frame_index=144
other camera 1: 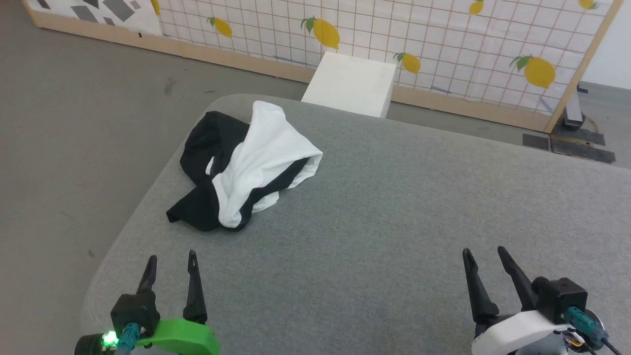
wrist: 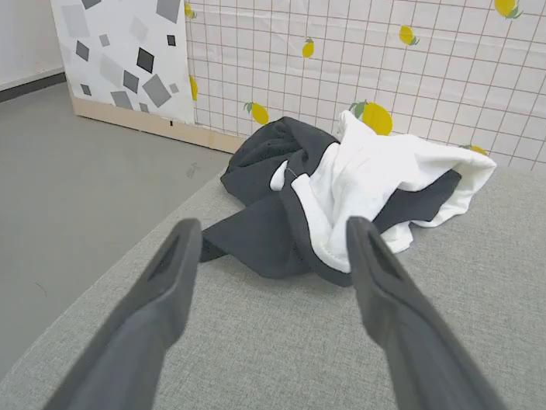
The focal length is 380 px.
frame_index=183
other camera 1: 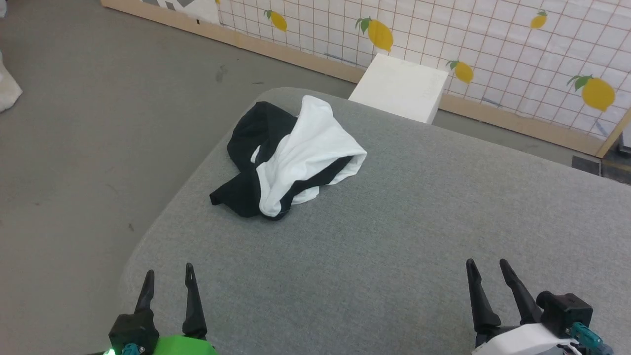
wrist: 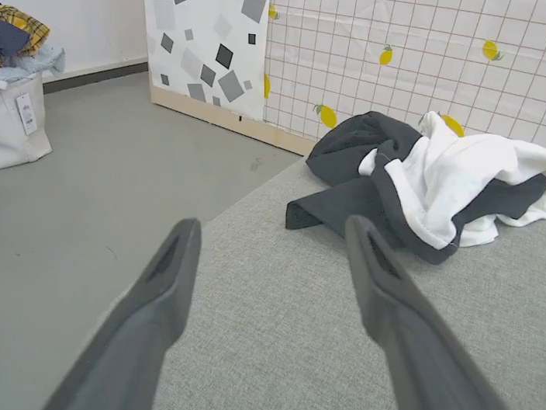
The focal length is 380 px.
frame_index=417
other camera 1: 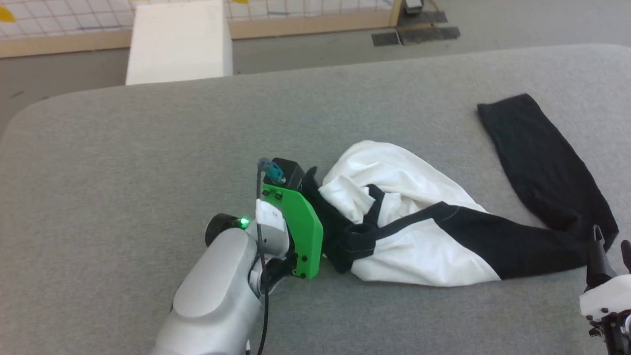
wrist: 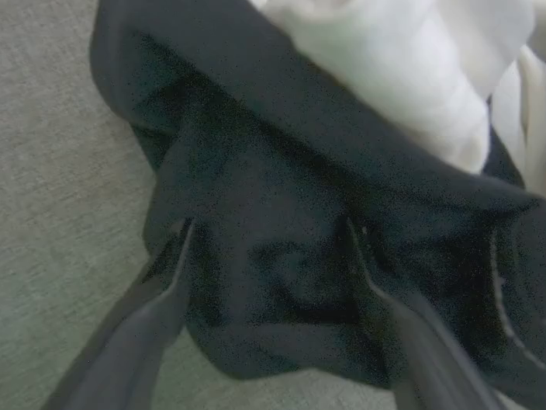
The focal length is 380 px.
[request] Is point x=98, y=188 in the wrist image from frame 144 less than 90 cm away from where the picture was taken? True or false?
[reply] false
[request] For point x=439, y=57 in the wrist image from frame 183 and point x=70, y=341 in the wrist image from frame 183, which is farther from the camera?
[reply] In terms of distance to the camera, between point x=439, y=57 in the wrist image from frame 183 and point x=70, y=341 in the wrist image from frame 183 the larger belongs to point x=439, y=57 in the wrist image from frame 183.
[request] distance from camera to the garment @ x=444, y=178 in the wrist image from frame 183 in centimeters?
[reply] Along the camera's viewing axis, the garment @ x=444, y=178 in the wrist image from frame 183 is 29.0 cm out.
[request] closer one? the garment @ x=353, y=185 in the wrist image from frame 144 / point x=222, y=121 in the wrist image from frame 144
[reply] Of point x=222, y=121 in the wrist image from frame 144 and the garment @ x=353, y=185 in the wrist image from frame 144, the one nearer the lens is the garment @ x=353, y=185 in the wrist image from frame 144.
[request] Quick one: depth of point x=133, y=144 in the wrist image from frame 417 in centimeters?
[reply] From the lens, point x=133, y=144 in the wrist image from frame 417 is about 12.5 cm away.
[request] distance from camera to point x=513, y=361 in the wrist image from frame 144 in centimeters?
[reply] Point x=513, y=361 in the wrist image from frame 144 has a depth from the camera of 23.8 cm.
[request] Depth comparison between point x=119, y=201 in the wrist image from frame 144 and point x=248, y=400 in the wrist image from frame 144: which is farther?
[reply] Of point x=119, y=201 in the wrist image from frame 144 and point x=248, y=400 in the wrist image from frame 144, the more distant from the viewpoint is point x=119, y=201 in the wrist image from frame 144.
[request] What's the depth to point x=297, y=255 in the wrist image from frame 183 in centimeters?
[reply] Looking through the camera, point x=297, y=255 in the wrist image from frame 183 is about 31.4 cm away.
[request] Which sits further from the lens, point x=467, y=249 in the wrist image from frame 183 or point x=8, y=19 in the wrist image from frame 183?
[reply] Comparing point x=467, y=249 in the wrist image from frame 183 and point x=8, y=19 in the wrist image from frame 183, the more distant object is point x=8, y=19 in the wrist image from frame 183.
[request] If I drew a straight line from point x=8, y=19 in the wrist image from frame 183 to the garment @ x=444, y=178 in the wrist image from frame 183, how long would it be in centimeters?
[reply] The Euclidean distance from point x=8, y=19 in the wrist image from frame 183 to the garment @ x=444, y=178 in the wrist image from frame 183 measures 119.2 cm.
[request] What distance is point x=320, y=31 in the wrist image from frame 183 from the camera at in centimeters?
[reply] The picture puts point x=320, y=31 in the wrist image from frame 183 at a depth of 106.6 cm.
